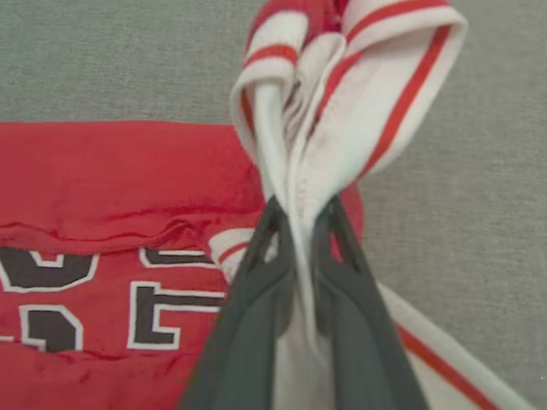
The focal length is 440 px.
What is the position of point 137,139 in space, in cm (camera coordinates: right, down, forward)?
(-6.1, -3.0, 20.2)

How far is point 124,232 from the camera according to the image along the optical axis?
0.625 feet

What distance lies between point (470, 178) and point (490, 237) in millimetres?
30

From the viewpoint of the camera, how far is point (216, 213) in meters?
0.192

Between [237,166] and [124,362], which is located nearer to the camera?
[124,362]

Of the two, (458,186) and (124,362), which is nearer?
(124,362)

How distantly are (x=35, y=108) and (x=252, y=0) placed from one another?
0.130 m

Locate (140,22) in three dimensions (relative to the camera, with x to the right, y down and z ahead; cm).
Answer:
(-7.4, -10.2, 24.6)

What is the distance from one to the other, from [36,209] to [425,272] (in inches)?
6.62

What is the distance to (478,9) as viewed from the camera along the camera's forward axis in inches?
9.73

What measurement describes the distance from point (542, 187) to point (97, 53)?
238mm

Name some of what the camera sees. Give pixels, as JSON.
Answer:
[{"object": "white cloth", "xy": [356, 51]}]

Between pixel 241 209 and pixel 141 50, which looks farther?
pixel 141 50

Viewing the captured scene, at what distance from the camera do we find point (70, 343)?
0.593 feet

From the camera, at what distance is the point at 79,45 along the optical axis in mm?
240

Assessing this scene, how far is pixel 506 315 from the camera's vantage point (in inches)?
7.23

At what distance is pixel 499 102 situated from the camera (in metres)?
0.221

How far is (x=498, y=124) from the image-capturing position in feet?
0.707
